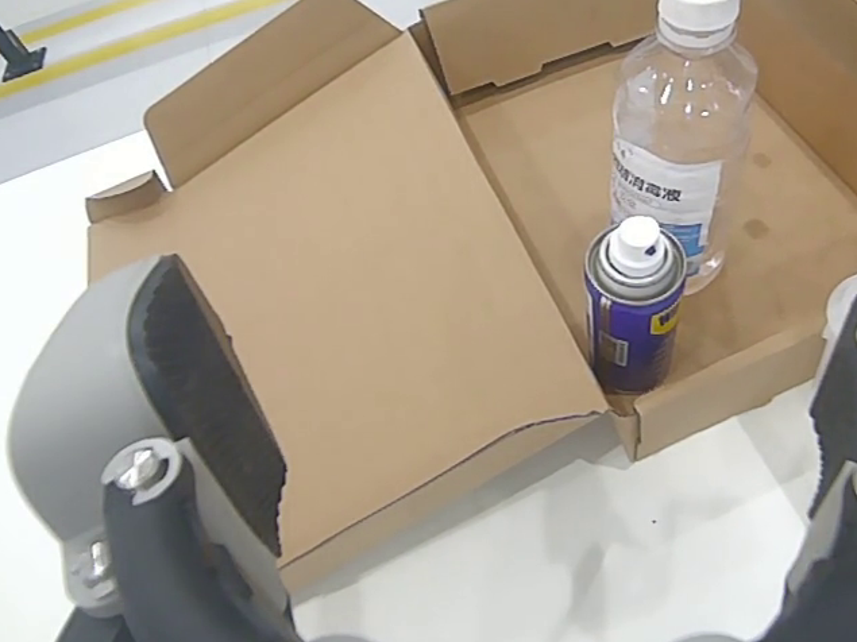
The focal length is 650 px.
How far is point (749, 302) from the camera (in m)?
0.366
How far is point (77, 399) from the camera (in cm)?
9.2
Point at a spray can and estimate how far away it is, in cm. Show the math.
Pixel: (634, 269)
Opposite edges: (589, 304), (678, 304)
Size in pixels = 678 - 589 = 89 px
Actual size ≈ 3.8 cm
Depth = focal length · actual size / size in pixels = 650 · 3.8 / 89 = 27.8 cm
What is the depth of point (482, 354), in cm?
30.3
